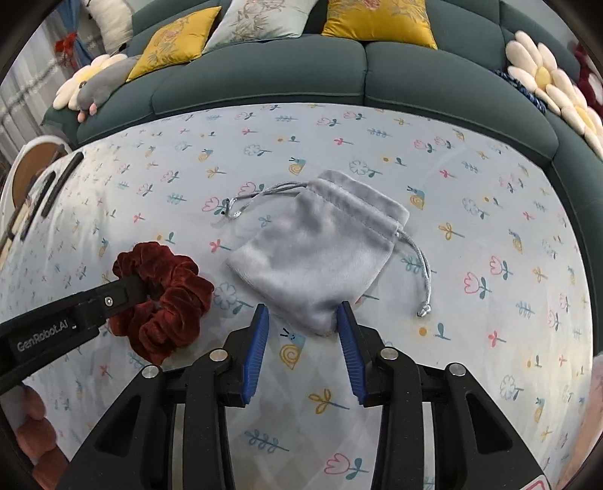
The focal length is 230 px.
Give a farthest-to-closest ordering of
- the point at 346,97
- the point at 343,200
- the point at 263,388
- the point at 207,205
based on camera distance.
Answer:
1. the point at 346,97
2. the point at 207,205
3. the point at 343,200
4. the point at 263,388

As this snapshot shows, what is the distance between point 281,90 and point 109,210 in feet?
1.730

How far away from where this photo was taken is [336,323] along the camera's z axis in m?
0.122

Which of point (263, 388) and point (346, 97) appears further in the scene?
point (346, 97)

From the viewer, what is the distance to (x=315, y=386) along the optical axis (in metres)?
0.109

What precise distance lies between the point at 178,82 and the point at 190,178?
68.8 centimetres

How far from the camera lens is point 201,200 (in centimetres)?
17.4

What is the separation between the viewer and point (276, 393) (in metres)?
0.109

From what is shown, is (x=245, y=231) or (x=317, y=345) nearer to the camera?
(x=317, y=345)

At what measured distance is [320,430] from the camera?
0.097 metres

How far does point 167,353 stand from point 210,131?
0.230 metres

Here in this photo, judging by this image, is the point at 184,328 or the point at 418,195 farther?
the point at 418,195

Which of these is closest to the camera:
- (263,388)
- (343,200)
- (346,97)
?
(263,388)

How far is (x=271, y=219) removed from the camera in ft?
0.522

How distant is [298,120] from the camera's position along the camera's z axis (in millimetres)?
215

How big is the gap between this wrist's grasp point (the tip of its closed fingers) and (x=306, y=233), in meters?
0.054

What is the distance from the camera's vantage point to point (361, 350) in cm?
8.2

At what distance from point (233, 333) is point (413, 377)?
0.075m

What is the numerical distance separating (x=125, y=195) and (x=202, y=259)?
0.146m

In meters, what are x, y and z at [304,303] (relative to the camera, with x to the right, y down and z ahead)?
(0.001, 0.028, 0.127)

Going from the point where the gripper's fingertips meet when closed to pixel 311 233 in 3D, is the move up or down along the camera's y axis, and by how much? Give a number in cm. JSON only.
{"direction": "up", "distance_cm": 5.0}

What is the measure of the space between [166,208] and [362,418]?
21.0 cm

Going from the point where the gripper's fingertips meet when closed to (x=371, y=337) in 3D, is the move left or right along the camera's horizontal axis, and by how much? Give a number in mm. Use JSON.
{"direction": "right", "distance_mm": 28}

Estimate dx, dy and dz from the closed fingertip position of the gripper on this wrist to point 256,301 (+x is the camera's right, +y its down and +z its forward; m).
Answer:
(-0.029, -0.009, 0.004)

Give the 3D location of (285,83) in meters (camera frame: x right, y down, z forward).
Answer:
(-0.046, -0.450, 0.497)

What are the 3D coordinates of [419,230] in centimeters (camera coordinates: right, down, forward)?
(7.9, -1.6, 14.5)

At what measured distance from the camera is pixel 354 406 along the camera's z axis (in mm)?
101
